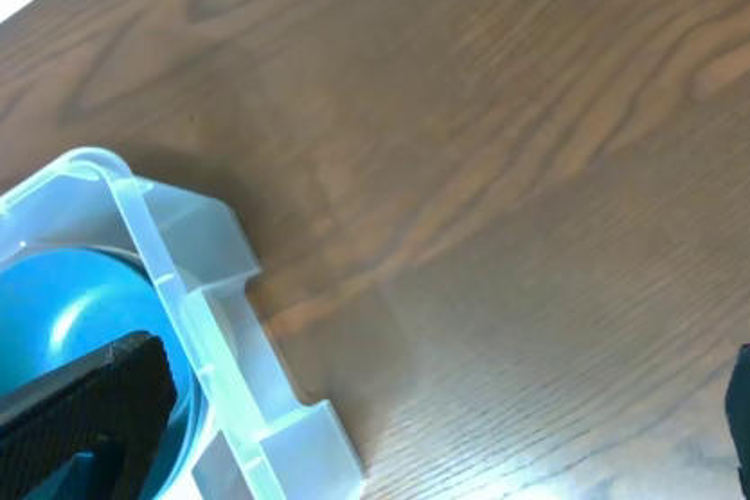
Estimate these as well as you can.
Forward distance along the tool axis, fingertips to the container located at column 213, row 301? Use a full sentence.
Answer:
The approach depth from the fingertips to the container located at column 213, row 301 is about 211 mm.
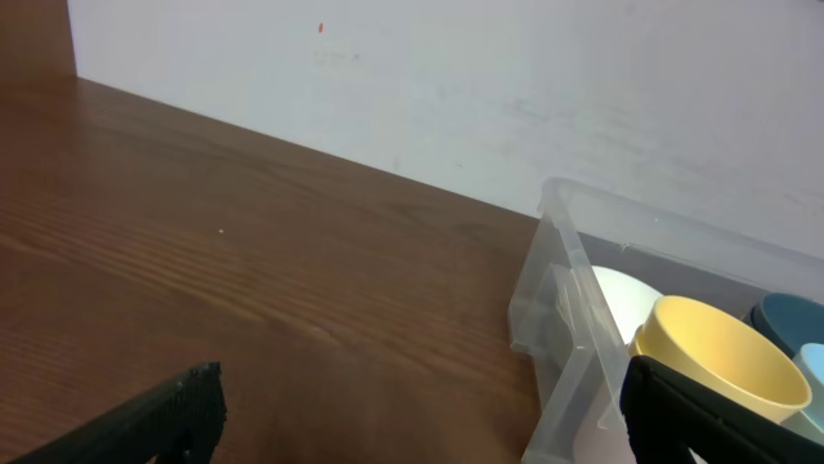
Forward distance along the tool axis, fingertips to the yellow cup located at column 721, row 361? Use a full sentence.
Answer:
The approach depth from the fingertips to the yellow cup located at column 721, row 361 is about 102 mm.
